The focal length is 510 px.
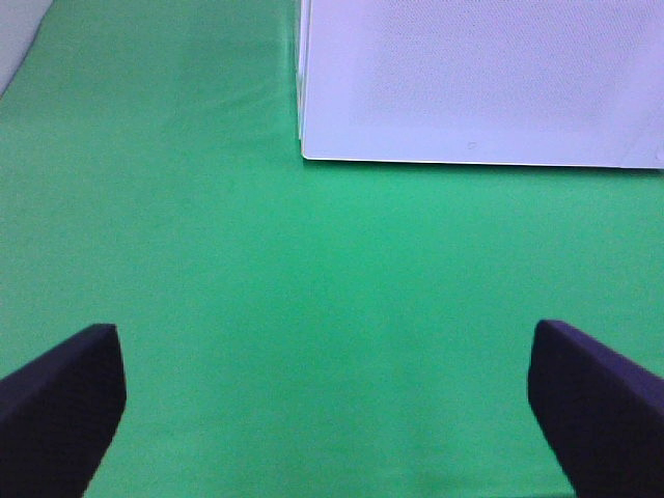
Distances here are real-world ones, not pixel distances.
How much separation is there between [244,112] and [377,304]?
0.902 feet

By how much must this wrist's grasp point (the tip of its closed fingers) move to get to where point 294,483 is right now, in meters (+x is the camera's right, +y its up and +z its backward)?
(-0.023, -0.132, -0.207)

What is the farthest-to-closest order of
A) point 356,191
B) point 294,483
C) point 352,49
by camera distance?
point 356,191
point 352,49
point 294,483

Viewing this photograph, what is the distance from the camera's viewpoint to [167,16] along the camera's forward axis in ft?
2.246

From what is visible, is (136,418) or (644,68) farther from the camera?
(644,68)

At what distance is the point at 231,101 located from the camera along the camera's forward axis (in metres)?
0.575

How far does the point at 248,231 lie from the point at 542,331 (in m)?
0.359

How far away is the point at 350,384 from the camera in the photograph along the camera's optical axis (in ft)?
1.216

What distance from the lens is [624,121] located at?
48.0 centimetres

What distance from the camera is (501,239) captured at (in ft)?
1.527

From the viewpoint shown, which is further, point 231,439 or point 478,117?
point 478,117

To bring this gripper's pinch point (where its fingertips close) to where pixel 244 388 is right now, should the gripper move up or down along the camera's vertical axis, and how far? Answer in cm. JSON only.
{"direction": "down", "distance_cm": 8.3}

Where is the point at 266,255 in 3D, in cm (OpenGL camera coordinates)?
(-5.5, -2.5, -44.1)

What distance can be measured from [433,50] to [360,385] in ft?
0.881

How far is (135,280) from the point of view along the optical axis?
1.372 ft

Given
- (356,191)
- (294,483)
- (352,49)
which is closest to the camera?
(294,483)

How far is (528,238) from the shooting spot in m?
0.468

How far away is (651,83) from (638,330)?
0.702ft

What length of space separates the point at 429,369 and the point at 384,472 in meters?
0.080

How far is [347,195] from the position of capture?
0.491m

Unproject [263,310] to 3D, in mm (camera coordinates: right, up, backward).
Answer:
(-53, -67, -406)

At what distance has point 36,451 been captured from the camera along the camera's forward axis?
0.286 feet

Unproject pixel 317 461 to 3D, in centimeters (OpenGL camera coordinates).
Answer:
(-0.8, -15.3, -33.7)

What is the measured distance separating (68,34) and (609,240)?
0.655 m

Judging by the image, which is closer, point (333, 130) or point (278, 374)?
point (278, 374)

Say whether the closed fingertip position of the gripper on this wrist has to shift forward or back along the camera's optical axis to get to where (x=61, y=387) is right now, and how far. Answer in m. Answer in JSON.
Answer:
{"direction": "back", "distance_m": 0.027}

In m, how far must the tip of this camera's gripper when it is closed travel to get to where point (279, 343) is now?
0.276
